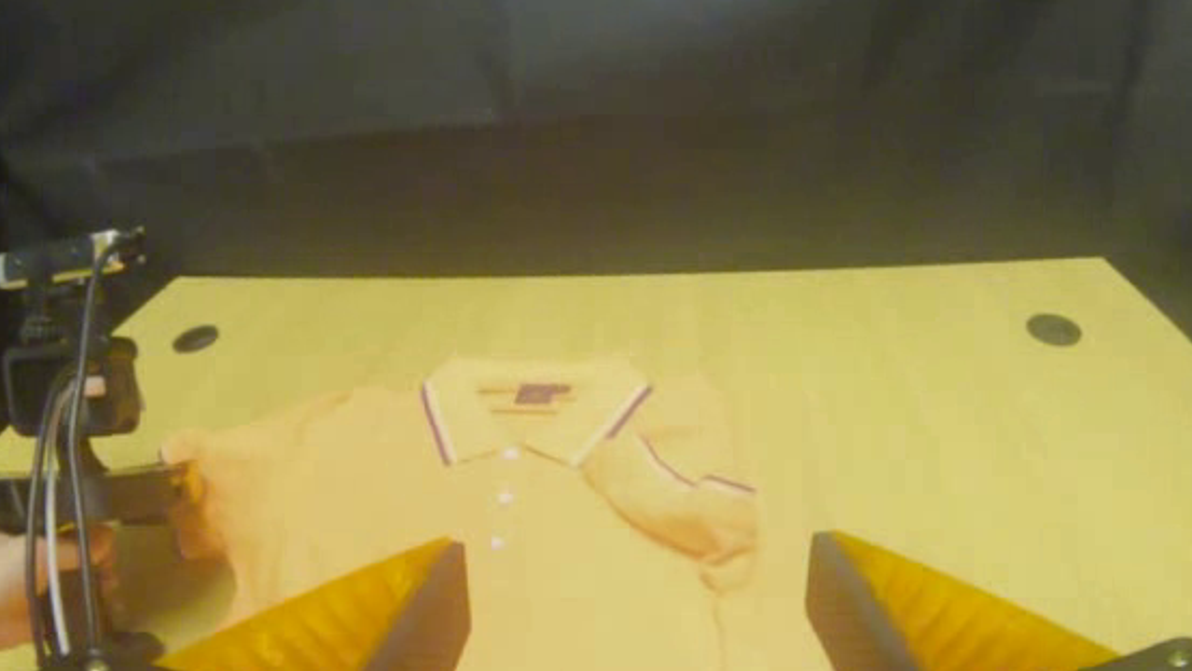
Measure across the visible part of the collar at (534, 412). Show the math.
Physical span ≈ 15.4 cm
Edges: (428, 414), (634, 411)
Span in the image = √((634 − 428)² + (414 − 411)²) = 206 px
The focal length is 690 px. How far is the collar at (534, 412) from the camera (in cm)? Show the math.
Distance = focal length × physical span ÷ span in the image = 690 × 15.4 ÷ 206 = 51.6 cm
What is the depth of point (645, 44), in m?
0.610
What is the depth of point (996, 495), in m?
0.371
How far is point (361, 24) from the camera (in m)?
0.619
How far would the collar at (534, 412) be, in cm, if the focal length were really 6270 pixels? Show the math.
Distance = focal length × physical span ÷ span in the image = 6270 × 15.4 ÷ 206 = 468.7 cm
